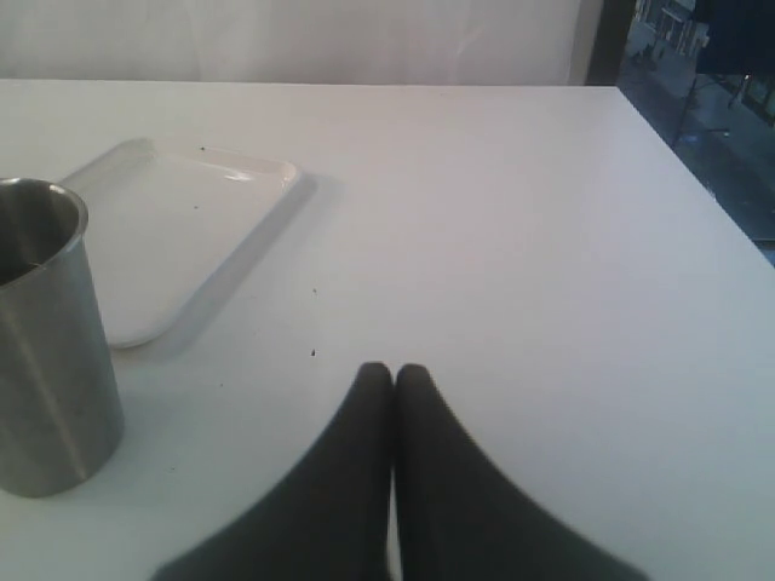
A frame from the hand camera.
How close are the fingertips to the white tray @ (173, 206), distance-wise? 0.418 m.
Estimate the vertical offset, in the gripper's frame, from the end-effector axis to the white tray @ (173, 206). 0.053 m down.
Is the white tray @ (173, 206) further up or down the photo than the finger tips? Up.
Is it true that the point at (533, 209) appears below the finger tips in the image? No.
